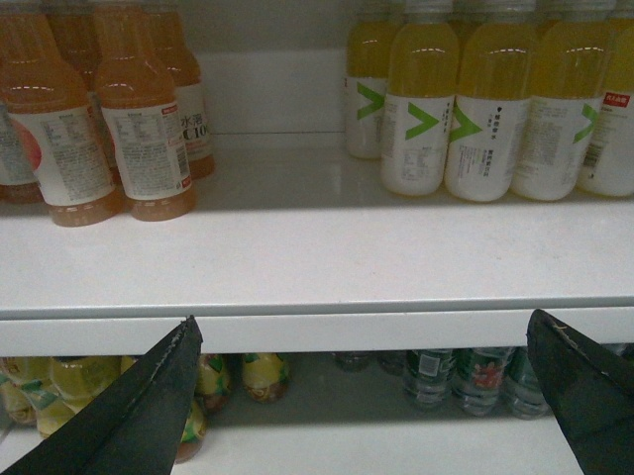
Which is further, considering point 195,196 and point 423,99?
point 195,196

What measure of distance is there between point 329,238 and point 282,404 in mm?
299

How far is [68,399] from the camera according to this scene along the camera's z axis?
406mm

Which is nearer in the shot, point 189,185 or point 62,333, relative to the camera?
point 62,333

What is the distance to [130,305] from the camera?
0.274m

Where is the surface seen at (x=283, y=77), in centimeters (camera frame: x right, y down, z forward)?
(-5.4, -22.2, 52.0)

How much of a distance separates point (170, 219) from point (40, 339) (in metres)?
0.148

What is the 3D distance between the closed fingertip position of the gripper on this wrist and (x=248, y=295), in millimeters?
194

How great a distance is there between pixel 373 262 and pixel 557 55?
24.3 centimetres

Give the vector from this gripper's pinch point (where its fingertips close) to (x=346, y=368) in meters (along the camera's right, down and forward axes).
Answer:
(0.022, 0.159, 0.491)

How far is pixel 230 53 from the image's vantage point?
0.503 m

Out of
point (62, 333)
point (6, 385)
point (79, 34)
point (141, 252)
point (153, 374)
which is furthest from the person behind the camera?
point (6, 385)

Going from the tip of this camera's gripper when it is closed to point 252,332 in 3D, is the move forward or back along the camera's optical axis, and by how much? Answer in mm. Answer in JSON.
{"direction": "forward", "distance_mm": 178}

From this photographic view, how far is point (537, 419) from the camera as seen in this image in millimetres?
520

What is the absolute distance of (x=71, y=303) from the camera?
0.905 ft

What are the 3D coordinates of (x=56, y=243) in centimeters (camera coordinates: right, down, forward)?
(-23.3, -0.2, 34.4)

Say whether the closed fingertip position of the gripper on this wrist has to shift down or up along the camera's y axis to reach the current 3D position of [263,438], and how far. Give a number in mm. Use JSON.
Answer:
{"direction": "down", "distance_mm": 219}

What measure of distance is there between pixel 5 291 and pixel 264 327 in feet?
0.632

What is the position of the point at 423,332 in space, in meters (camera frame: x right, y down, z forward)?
(0.069, 0.061, 0.280)

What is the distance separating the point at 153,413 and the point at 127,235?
319 mm

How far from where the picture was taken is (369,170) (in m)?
0.488

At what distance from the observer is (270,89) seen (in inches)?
20.76

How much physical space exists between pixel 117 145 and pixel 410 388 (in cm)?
44.4

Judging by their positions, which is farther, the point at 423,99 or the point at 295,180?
the point at 295,180

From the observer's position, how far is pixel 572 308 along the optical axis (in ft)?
0.920

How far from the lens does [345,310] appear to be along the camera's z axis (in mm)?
276

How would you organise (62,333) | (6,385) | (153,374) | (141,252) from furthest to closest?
1. (6,385)
2. (141,252)
3. (62,333)
4. (153,374)
